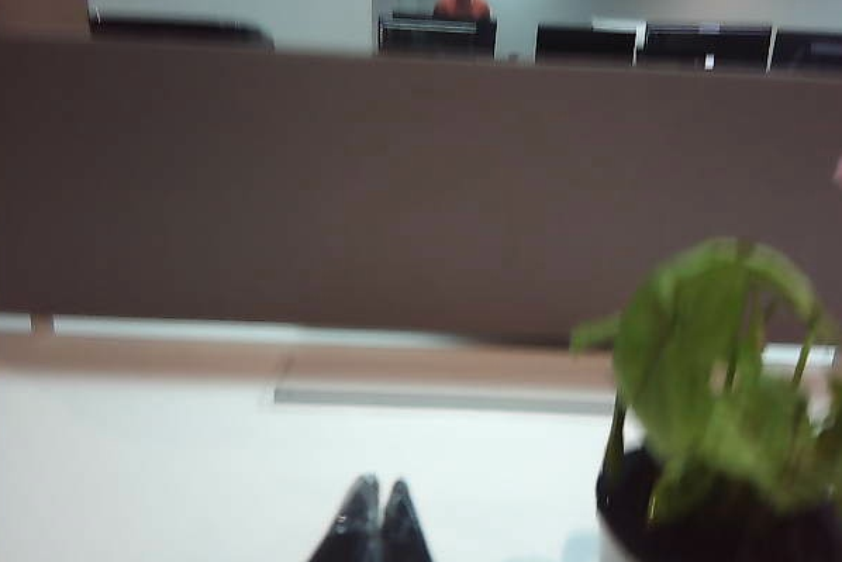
Question for the scene: gripper goes 4 in ahead in its facing direction — is the potted plant near [732, 485] still beyond it? (yes/no)
Yes.
How much do the fingers need to go left or right to get in line with the potted plant near [732, 485]? No need to be exact. Tell me briefly.
It's 6 in to the right.
